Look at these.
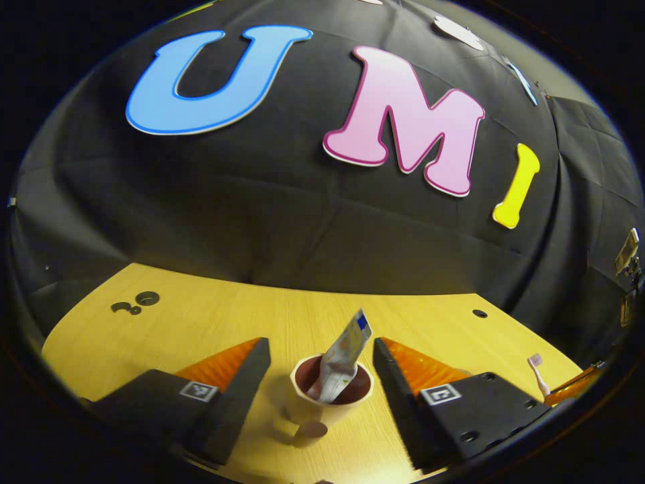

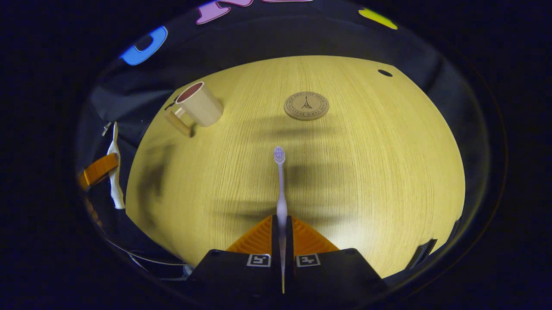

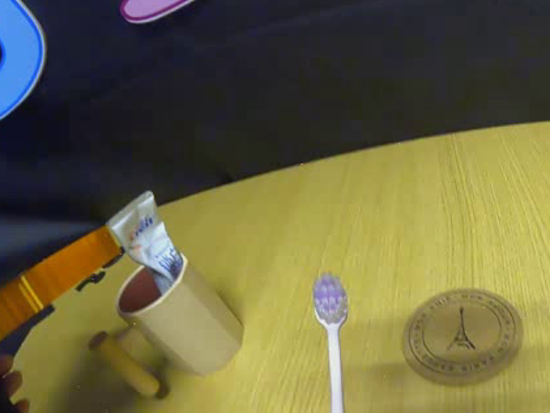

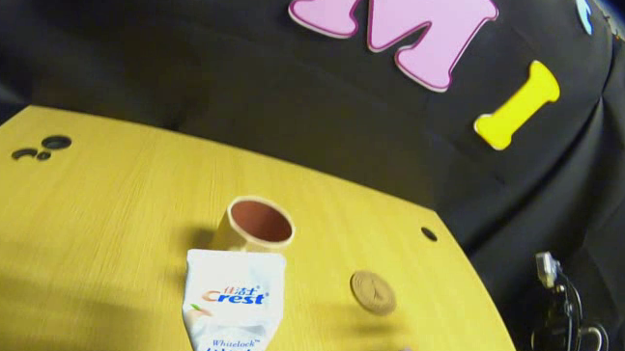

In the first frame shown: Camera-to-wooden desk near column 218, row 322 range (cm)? approximately 30.3 cm
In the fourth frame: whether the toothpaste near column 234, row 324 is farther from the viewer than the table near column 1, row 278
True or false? false
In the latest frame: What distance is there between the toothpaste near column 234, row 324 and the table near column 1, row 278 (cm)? approximately 26.7 cm
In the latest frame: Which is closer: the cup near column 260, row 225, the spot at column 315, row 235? the cup near column 260, row 225
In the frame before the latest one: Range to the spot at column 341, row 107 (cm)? approximately 53.2 cm
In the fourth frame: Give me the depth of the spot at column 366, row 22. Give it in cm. approximately 44.9 cm
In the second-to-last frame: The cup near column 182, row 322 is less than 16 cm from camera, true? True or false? false
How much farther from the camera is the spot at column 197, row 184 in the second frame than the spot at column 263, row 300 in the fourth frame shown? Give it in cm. 11.4 cm
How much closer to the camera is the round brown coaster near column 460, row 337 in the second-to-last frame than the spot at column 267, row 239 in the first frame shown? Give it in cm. 10.6 cm
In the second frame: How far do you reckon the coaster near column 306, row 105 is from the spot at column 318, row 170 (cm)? approximately 15.8 cm
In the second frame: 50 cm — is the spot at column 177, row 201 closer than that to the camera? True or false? true
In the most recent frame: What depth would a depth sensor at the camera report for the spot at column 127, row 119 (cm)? approximately 50.4 cm
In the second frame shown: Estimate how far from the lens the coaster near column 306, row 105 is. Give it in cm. approximately 26.5 cm
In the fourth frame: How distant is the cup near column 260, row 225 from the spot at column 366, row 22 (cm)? approximately 40.1 cm
